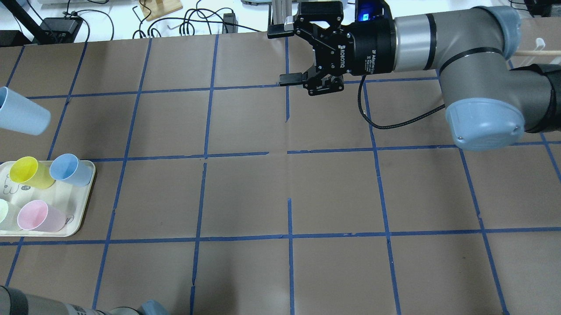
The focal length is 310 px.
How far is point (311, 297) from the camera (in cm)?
71.9
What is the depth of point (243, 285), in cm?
74.1
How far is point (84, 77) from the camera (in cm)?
104.3
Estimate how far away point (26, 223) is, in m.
0.775
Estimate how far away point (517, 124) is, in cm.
34.1
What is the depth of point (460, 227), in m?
0.773
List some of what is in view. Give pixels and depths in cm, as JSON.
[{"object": "pale green plastic cup", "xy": [10, 222], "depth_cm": 77.5}]
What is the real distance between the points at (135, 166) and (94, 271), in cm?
29.3
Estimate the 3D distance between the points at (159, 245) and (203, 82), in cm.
52.2
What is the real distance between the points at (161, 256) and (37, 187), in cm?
42.7
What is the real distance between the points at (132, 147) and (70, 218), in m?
0.250
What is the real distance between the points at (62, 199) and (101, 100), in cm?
33.3
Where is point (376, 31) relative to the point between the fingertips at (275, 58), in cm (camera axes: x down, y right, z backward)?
-1.7, 13.7, 6.1
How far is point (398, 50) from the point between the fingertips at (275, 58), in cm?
17.7
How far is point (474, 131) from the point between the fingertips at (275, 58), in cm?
28.7
